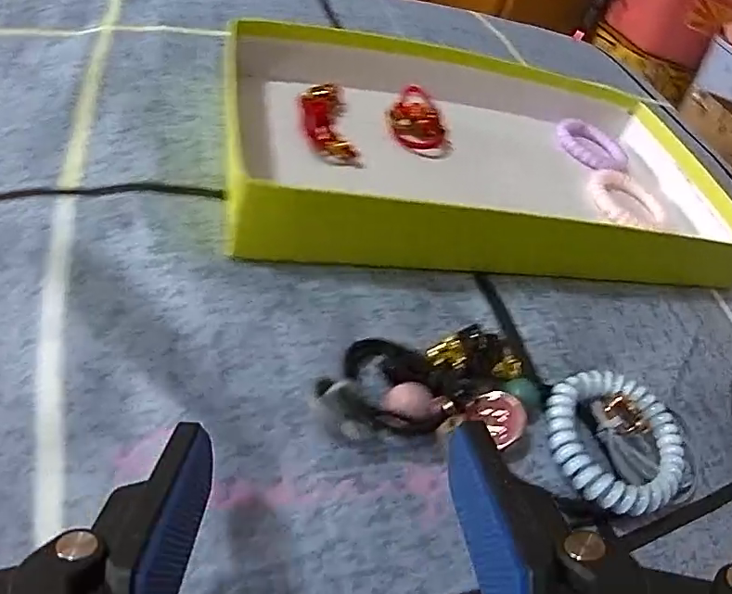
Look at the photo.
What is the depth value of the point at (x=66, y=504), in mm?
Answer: 121 mm.
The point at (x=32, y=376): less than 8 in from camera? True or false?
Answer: True.
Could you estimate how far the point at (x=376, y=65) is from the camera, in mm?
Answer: 300 mm.
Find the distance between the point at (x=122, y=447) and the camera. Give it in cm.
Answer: 13.6 cm.
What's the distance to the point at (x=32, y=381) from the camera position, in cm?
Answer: 13.8 cm.
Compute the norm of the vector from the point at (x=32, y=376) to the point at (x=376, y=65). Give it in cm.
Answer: 24.2 cm.
